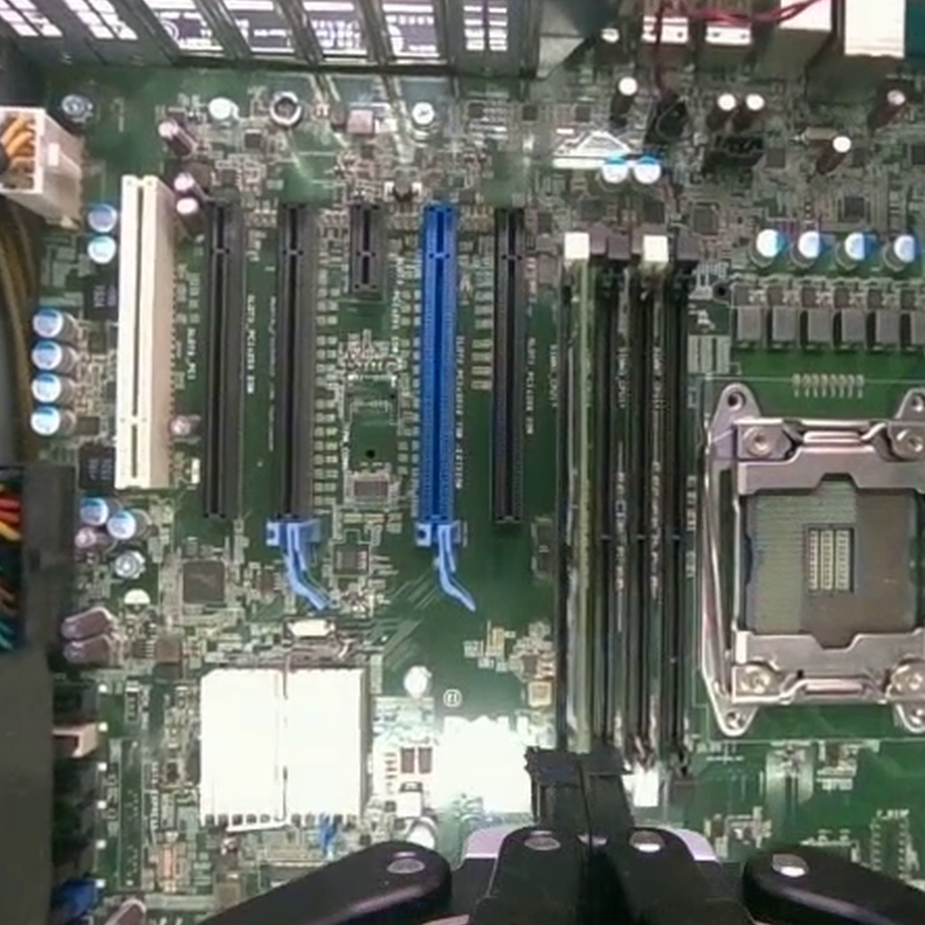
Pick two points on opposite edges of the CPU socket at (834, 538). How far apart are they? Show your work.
True size ≈ 8.3 cm
Opposite edges: (833, 422), (836, 704)
Apparent size = √((836 - 833)² + (704 - 422)²) = 282 px
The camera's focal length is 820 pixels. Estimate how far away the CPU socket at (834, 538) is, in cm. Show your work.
Distance = focal length × true size / apparent size = 820 × 8.3 / 282 = 24.1 cm
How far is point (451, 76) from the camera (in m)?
0.24
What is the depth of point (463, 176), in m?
0.24
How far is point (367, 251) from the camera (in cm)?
23.1
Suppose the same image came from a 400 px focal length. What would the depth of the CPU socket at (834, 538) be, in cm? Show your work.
Distance = focal length × true size / apparent size = 400 × 8.3 / 282 = 11.8 cm
